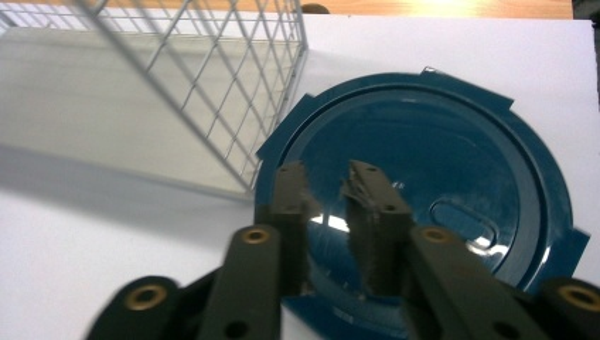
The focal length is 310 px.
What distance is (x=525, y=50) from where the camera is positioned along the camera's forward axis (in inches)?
9.83

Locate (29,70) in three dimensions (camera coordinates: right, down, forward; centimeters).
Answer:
(-30.5, -11.4, 34.5)

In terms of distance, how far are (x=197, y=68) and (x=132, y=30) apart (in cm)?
11.7

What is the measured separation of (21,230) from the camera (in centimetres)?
27.4

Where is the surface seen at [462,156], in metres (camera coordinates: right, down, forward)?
(0.090, -0.008, 0.168)

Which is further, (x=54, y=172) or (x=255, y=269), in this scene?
(x=54, y=172)

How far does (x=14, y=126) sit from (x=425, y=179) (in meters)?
0.388

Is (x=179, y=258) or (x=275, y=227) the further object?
(x=179, y=258)

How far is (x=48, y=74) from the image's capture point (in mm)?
337

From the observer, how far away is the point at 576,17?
0.263 m

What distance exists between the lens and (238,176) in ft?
0.639

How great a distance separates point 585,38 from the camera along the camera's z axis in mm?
245

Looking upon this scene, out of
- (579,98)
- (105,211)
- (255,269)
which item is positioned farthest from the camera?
(105,211)

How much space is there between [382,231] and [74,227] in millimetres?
287

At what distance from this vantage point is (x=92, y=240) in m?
0.256

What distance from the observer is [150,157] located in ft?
0.866

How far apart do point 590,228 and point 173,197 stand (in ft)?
0.963

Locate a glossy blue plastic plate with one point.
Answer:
(453, 176)
